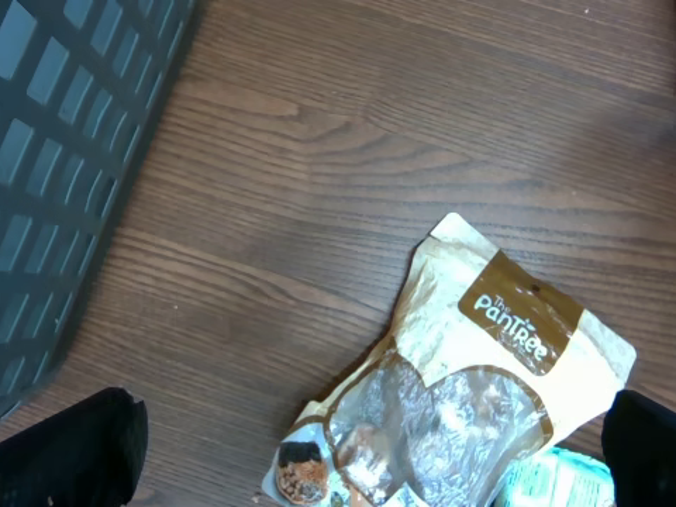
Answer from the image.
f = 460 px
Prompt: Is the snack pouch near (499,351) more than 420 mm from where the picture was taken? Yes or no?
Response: no

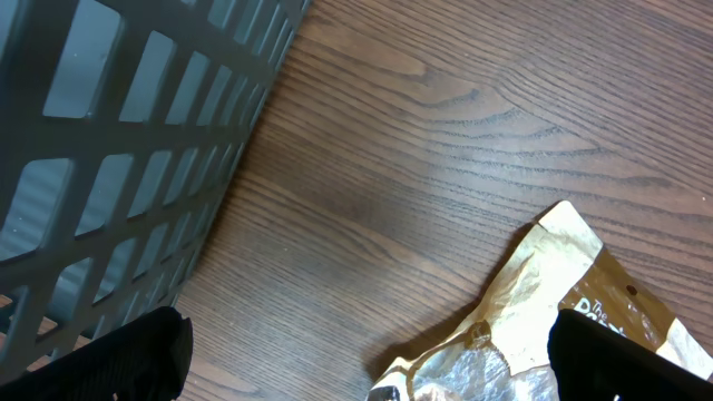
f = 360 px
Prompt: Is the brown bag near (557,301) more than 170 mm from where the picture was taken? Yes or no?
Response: yes

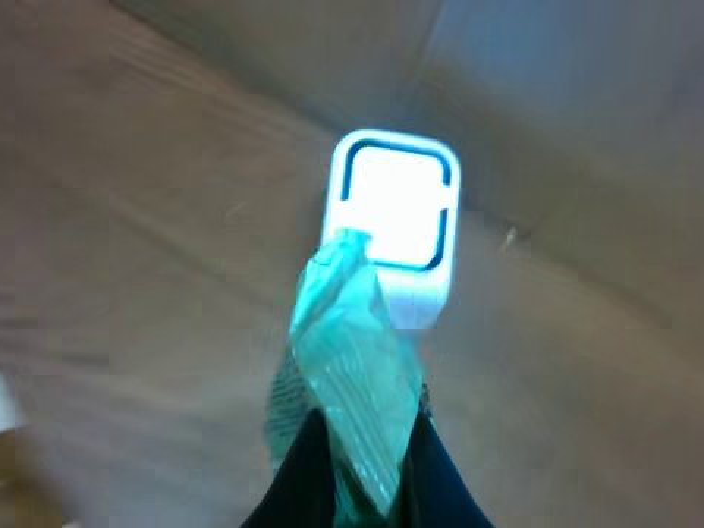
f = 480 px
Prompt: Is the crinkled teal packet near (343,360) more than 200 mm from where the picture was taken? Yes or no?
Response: no

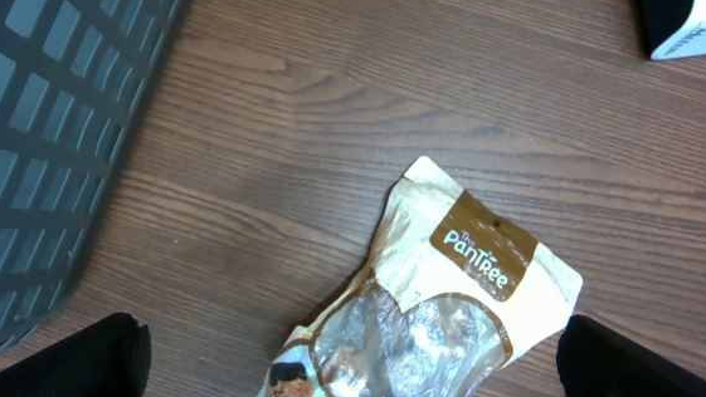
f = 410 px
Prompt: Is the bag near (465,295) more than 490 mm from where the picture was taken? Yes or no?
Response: no

